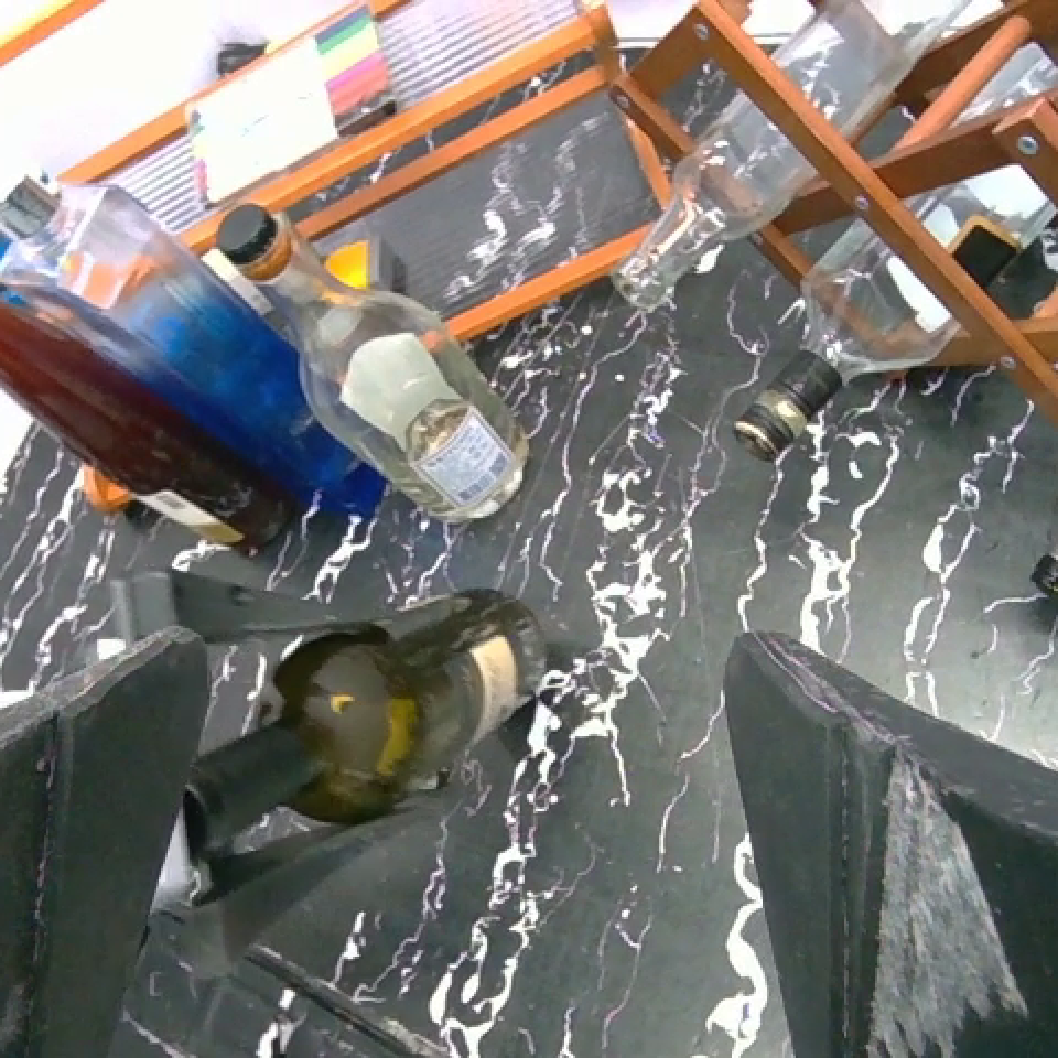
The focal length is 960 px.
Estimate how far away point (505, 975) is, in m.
0.514
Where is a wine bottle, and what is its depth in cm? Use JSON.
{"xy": [402, 397], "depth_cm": 52.1}
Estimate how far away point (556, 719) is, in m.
0.558
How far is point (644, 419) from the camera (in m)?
0.612
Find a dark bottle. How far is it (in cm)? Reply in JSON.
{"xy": [31, 342], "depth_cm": 51.1}
